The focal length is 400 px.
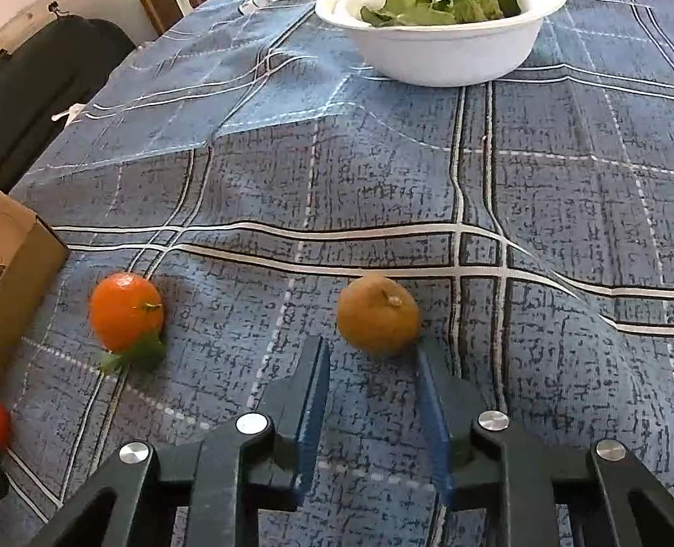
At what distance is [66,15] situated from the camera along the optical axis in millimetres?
890

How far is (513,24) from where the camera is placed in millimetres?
143

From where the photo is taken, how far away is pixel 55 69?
897 millimetres

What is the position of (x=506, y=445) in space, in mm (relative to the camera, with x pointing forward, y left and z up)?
(68, -33, -35)

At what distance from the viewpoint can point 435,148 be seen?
0.177 m

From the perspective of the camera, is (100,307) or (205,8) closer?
(100,307)

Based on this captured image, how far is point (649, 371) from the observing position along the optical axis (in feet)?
0.307

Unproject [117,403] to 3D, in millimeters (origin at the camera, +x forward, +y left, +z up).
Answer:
(149, 97, -58)

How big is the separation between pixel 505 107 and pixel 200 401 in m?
0.200

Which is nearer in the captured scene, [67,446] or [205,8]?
[67,446]

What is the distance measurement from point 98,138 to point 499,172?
333mm

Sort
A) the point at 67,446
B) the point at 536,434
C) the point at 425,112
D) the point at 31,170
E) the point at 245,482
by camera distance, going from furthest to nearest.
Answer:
the point at 31,170
the point at 425,112
the point at 67,446
the point at 536,434
the point at 245,482

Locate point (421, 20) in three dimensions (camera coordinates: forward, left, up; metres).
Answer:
(0.184, -0.045, 0.140)

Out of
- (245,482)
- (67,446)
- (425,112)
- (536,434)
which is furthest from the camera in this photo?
(425,112)

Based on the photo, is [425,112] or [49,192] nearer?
[425,112]

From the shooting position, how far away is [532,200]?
149mm

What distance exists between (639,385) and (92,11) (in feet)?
6.064

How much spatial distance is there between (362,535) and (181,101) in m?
0.316

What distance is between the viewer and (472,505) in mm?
65

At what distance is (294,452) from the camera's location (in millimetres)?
74

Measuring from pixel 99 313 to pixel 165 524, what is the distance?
108 millimetres

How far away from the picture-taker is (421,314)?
12.7 cm

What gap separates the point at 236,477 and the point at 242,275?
0.108 meters
